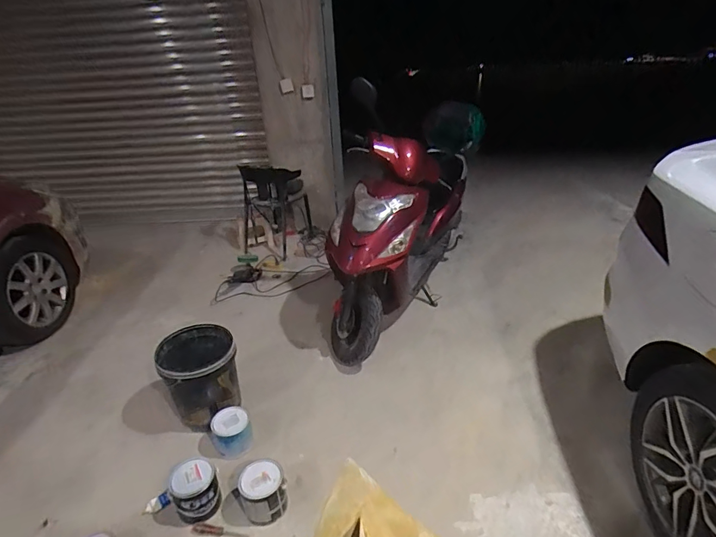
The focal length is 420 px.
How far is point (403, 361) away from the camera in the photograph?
2.136 meters

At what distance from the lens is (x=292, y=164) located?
2798mm

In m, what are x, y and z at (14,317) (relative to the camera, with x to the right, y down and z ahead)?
(-1.668, 0.239, 2.060)

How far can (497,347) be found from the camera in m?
2.160

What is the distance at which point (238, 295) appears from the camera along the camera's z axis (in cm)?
258.1

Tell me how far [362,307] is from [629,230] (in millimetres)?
1131

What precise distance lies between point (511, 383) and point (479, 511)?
63.8 centimetres

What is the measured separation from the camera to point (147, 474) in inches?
62.59

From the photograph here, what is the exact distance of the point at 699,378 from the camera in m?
1.217

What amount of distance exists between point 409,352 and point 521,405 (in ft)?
1.935

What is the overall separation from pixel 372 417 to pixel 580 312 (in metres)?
1.300

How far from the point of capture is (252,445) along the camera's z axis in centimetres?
170.1

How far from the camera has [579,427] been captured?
5.466ft

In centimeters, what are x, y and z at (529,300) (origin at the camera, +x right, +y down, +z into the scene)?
(98.1, 18.5, 242.8)

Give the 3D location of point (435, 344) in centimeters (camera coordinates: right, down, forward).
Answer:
(40.4, 39.7, 220.2)

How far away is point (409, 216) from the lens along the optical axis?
6.422ft

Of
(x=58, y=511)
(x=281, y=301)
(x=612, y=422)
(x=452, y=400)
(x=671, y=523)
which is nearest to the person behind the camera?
(x=671, y=523)

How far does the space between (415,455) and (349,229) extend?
0.992 metres

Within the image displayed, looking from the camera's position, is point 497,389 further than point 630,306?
Yes

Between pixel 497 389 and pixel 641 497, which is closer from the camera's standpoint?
pixel 641 497

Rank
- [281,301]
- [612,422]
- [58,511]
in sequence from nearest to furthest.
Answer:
[58,511] < [612,422] < [281,301]

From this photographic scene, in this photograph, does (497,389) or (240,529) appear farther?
(497,389)

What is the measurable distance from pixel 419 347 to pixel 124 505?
55.38 inches
